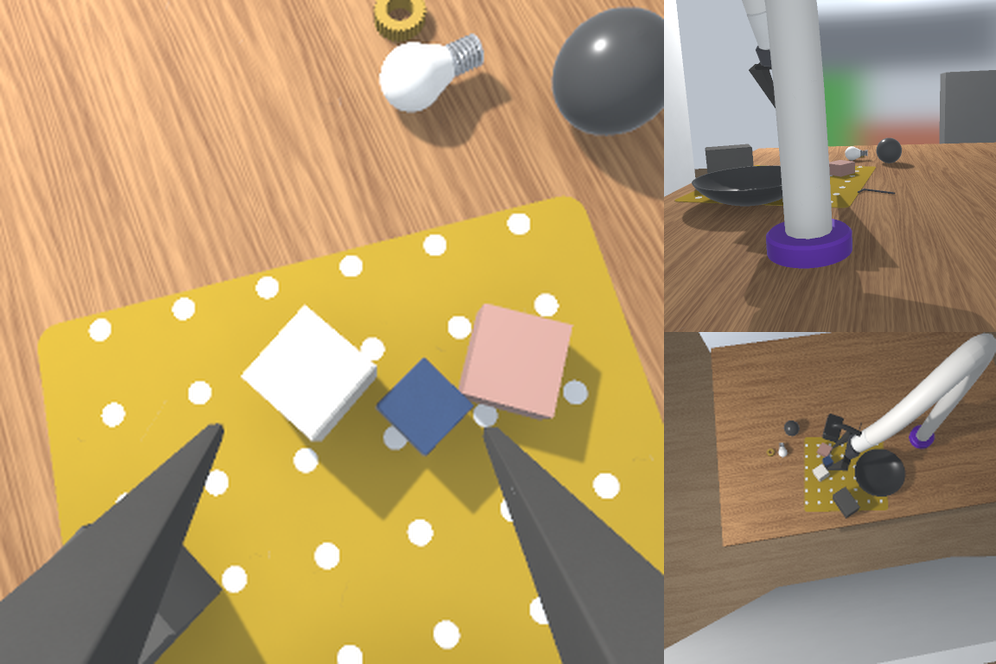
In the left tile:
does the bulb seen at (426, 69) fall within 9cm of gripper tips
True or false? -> False.
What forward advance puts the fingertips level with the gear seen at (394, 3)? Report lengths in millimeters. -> 213mm.
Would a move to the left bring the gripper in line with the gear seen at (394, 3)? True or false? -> False.
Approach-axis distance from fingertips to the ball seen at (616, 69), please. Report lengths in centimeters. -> 13.0cm.
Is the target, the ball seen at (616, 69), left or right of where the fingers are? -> Right.
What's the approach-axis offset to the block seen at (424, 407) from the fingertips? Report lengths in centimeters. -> 7.7cm.
